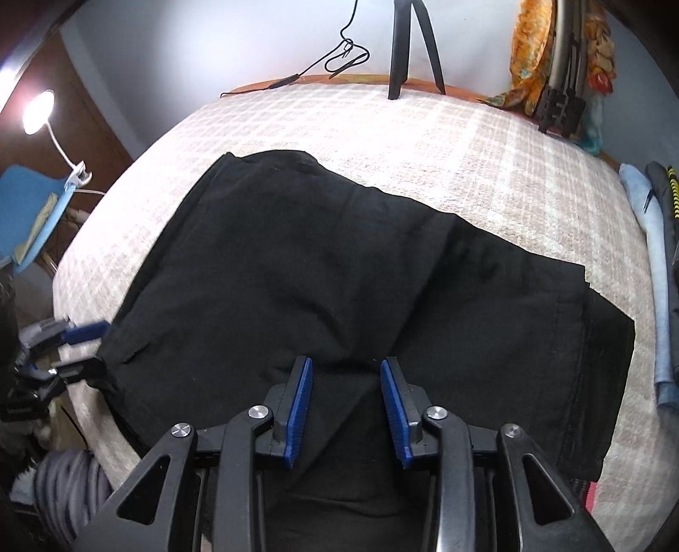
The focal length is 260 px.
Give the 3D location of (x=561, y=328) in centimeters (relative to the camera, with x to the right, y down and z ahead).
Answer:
(11.7, 1.8, 10.3)

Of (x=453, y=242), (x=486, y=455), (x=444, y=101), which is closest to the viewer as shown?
(x=486, y=455)

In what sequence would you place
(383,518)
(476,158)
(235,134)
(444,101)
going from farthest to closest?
(235,134), (444,101), (476,158), (383,518)

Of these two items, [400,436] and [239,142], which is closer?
[400,436]

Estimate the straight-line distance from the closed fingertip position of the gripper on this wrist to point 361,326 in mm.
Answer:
23

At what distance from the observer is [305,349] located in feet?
0.43

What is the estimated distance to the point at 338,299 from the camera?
13.9cm

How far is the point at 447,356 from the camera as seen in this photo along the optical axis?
11.6cm

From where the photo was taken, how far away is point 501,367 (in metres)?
0.10

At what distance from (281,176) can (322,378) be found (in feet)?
0.49

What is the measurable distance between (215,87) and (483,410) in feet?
2.86

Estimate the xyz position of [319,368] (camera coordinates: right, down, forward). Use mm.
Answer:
(-11, 36, 126)

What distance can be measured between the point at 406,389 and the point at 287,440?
4.7cm

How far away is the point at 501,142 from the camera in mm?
202

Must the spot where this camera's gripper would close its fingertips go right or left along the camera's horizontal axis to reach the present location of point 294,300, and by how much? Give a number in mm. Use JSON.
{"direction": "left", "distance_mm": 28}

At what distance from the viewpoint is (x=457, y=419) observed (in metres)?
0.07

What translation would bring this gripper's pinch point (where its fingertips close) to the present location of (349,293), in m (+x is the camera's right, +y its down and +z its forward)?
(0.003, -0.037, 0.010)

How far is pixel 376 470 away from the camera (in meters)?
0.10

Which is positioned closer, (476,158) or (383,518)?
(383,518)

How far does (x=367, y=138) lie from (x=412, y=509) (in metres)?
0.29

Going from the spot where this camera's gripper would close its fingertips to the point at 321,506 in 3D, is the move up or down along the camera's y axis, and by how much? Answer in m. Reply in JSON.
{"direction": "down", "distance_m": 0.063}

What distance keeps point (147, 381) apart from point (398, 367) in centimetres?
16.1

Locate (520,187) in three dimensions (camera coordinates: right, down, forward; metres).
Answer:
(0.149, -0.090, 0.170)

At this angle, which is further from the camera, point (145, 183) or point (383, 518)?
point (145, 183)

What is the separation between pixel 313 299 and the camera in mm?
143

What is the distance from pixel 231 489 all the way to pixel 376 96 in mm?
397

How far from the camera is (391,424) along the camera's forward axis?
8.9 cm
